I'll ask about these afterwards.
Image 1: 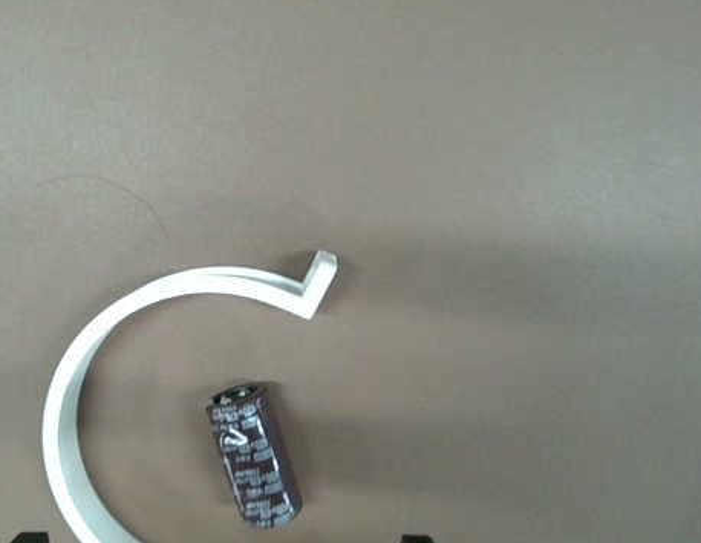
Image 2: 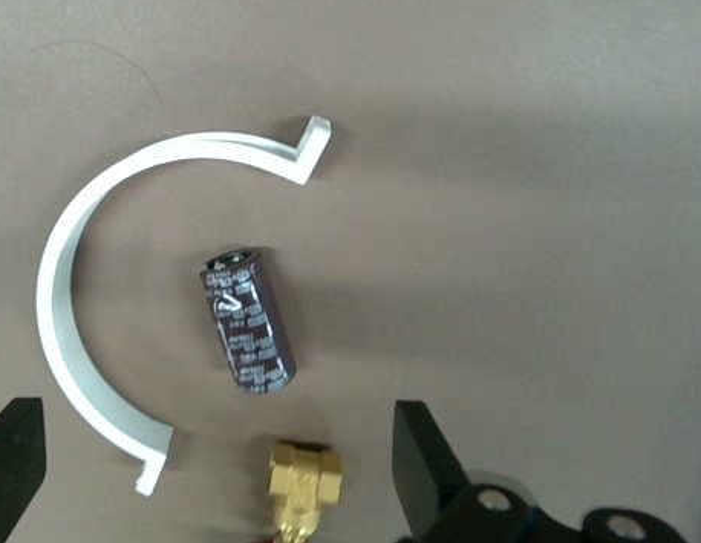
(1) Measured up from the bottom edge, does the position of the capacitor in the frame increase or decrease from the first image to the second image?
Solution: Increase.
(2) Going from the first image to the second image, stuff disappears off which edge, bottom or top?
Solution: Top.
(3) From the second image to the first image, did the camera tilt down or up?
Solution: Up.
